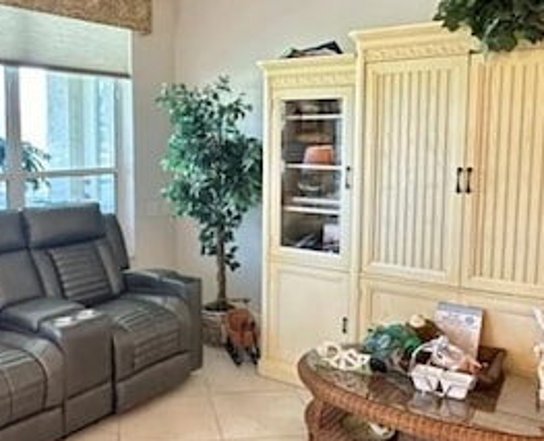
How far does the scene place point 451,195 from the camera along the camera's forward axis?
317 centimetres

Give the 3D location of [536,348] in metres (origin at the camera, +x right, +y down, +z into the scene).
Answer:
(1.11, 0.55, 2.92)

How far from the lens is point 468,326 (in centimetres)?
302

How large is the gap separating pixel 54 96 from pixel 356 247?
7.28 feet

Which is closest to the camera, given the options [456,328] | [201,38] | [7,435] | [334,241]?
[7,435]

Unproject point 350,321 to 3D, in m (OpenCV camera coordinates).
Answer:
(0.40, 0.56, 3.50)

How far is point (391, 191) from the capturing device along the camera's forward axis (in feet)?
10.9

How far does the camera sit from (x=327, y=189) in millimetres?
3725

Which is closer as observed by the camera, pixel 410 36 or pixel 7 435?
pixel 7 435

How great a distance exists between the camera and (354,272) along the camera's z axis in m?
3.44

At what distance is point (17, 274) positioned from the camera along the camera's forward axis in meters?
3.12

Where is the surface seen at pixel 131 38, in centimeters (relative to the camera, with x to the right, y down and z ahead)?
(-104, -134, 417)

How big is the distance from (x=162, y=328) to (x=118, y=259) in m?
0.64

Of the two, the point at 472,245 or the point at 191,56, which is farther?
the point at 191,56

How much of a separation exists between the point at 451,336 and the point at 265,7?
2.51 meters

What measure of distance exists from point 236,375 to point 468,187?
1773 millimetres

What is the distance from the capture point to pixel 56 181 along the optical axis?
3.93m

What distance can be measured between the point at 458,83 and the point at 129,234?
2.51m

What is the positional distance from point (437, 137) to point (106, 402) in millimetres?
2148

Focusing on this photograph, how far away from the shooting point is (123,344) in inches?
121

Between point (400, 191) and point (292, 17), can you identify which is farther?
point (292, 17)

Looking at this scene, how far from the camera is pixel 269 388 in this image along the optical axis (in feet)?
12.1

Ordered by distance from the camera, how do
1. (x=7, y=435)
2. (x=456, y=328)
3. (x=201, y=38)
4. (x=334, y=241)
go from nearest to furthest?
(x=7, y=435) < (x=456, y=328) < (x=334, y=241) < (x=201, y=38)
